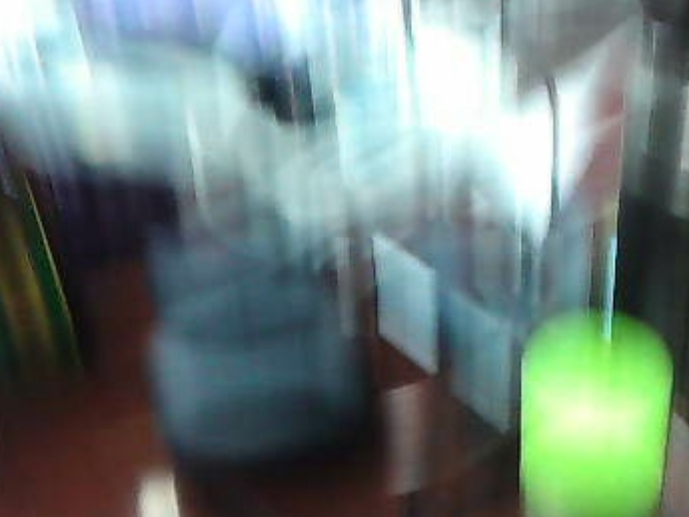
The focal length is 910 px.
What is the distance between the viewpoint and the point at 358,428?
1.355 feet

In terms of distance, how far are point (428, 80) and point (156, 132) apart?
0.785ft

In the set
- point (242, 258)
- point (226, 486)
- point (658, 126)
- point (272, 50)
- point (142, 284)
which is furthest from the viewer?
point (272, 50)

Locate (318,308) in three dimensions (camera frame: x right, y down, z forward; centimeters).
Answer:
(-1.2, 2.4, 43.8)

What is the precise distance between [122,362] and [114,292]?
7.2cm

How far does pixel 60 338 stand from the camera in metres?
0.483

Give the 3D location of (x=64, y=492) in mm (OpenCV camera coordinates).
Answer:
(-126, 105, 425)

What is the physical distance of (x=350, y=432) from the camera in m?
0.411

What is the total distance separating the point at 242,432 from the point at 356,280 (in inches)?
5.12

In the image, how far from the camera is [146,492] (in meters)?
0.420

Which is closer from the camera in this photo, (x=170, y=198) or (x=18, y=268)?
(x=18, y=268)

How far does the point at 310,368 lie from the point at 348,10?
463 millimetres

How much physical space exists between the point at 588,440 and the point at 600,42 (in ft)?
1.772

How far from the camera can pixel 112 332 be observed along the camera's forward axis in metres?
0.524

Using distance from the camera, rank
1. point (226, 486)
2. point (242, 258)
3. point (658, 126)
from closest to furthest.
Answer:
point (658, 126)
point (226, 486)
point (242, 258)

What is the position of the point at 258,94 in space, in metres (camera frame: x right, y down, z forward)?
(-0.063, -0.120, 0.663)

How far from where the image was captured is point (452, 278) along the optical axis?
1.568 ft

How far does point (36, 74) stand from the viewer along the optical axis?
536 mm

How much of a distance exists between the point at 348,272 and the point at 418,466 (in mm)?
124

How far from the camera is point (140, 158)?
1.802 feet

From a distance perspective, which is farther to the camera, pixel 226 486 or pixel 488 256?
pixel 488 256

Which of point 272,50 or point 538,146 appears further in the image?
point 272,50

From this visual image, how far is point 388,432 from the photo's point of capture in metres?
0.431
